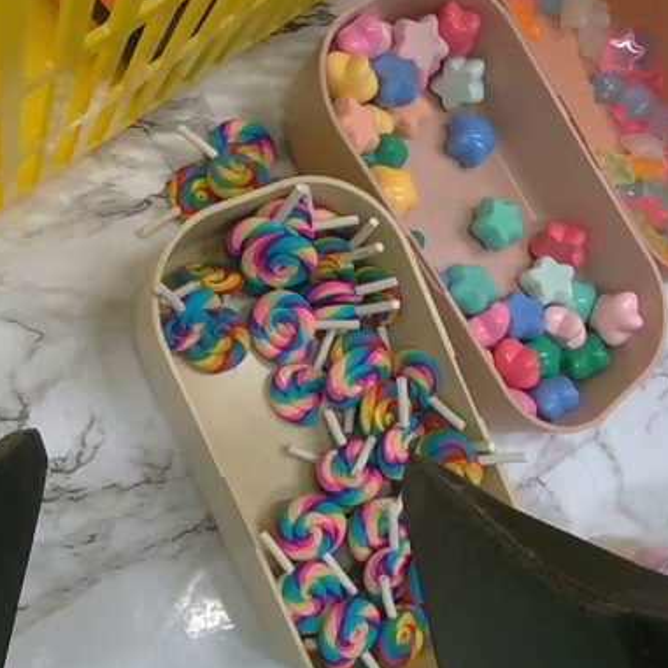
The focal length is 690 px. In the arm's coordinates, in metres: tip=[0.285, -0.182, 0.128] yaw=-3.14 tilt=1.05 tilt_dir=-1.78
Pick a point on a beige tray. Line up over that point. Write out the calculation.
Beige tray: at (232, 435)
Where the gripper would land: (126, 478)
Offset right in the picture ≈ 0.039 m
Offset up in the picture ≈ 0.016 m
Picture right, in the arm's axes = (cos(yaw), sin(yaw)) = (cos(-3.14), sin(-3.14)) = (-1.000, -0.002)
Picture up, in the arm's axes = (-sin(yaw), cos(yaw)) = (0.002, -1.000)
Move = offset right × picture right + offset up × picture up = 0.039 × (-1.000, -0.002) + 0.016 × (0.002, -1.000) = (-0.039, -0.016) m
Target = tip + move = (0.285, -0.182) + (-0.039, -0.016) = (0.246, -0.198) m
Distance to move = √((-0.039)² + (-0.016)²) = 0.042 m
Lined up already (within 0.02 m)? 0.042 ≥ 0.02, so no
